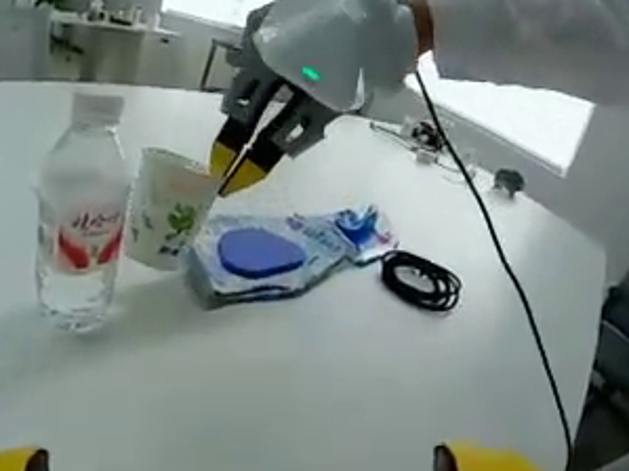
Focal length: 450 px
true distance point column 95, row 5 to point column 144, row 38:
0.48 m.
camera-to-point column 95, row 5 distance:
2.75 m.
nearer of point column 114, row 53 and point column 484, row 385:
Point column 484, row 385.
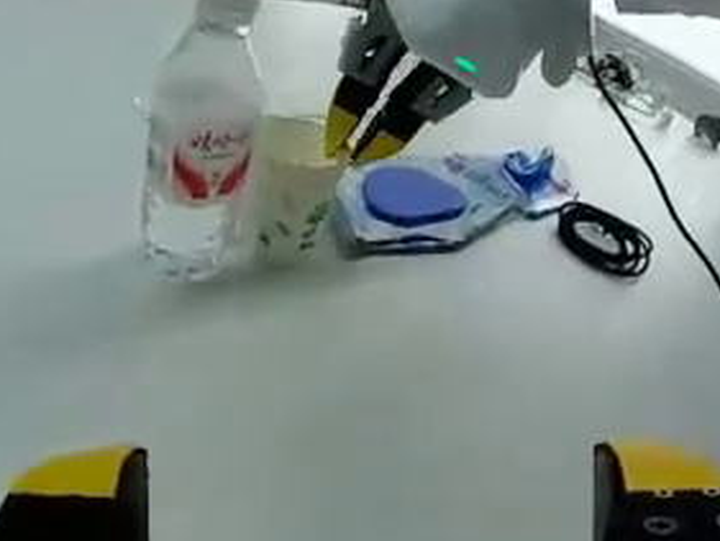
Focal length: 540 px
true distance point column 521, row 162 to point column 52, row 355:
0.57 m.
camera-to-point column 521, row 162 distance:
0.64 m.
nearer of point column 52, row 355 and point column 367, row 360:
Point column 52, row 355.
